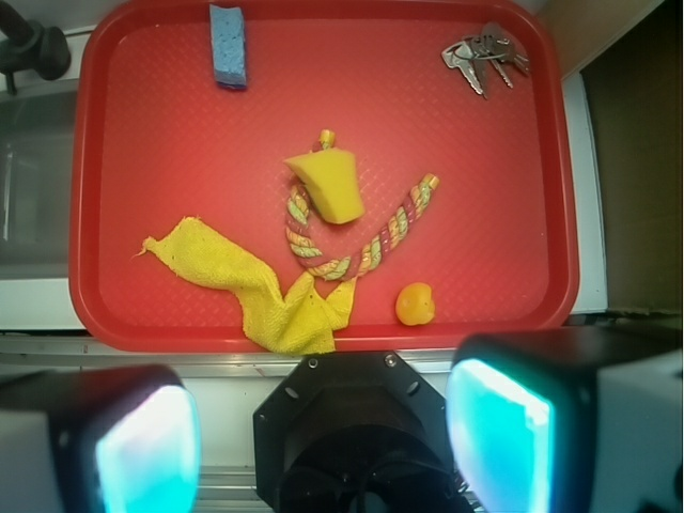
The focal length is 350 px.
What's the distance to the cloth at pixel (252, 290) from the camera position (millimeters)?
Close to 259 millimeters.
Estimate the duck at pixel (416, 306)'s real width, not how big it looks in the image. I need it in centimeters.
About 3.0 centimeters.
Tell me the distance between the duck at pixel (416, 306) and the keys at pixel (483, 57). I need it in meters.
I'd say 0.229 meters.
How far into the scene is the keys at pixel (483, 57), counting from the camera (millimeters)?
It's roughly 300 millimeters from the lens.
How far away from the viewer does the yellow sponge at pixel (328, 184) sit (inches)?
9.9 inches from the camera.
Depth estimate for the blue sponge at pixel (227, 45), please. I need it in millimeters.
I'd say 277 millimeters.
